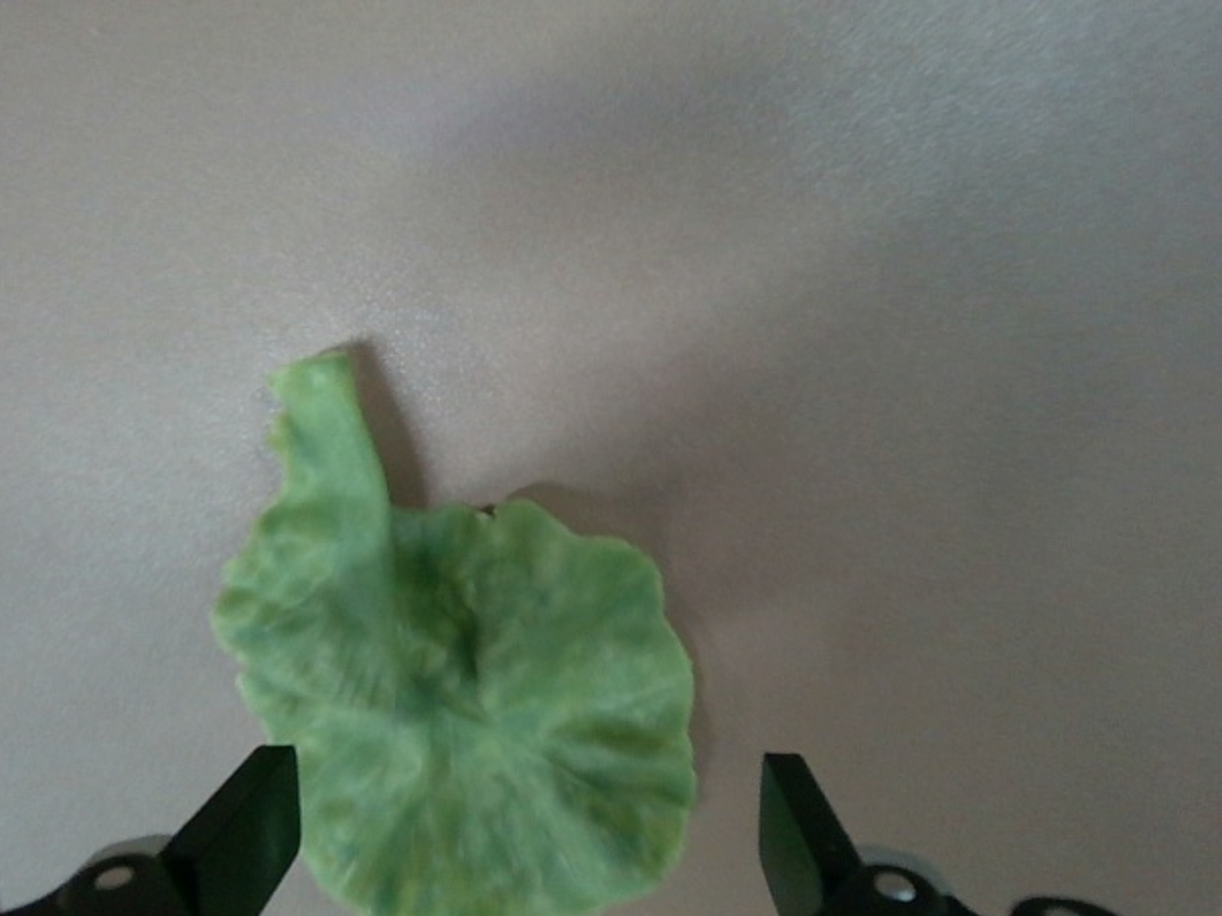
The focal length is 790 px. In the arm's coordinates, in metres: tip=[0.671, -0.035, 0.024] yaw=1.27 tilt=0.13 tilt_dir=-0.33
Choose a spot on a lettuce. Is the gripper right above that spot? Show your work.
Lettuce: pixel (463, 720)
Where the gripper would land: (536, 735)
Gap right in the image ≈ -0.018 m
Gap up in the image ≈ 0.004 m
Image right, in the arm's axes = (cos(yaw), sin(yaw)) = (cos(1.27), sin(1.27)) = (0.296, 0.955)
Image up, in the arm's axes = (-sin(yaw), cos(yaw)) = (-0.955, 0.296)
Move = gap right × image right + gap up × image up = -0.018 × (0.296, 0.955) + 0.004 × (-0.955, 0.296) = (-0.009, -0.016) m
Goal = tip + move = (0.671, -0.035) + (-0.009, -0.016) = (0.662, -0.051) m
Length of the move = √((-0.009)² + (-0.016)²) = 0.018 m
Lined up (within 0.02 m)? 0.018 < 0.02, so yes
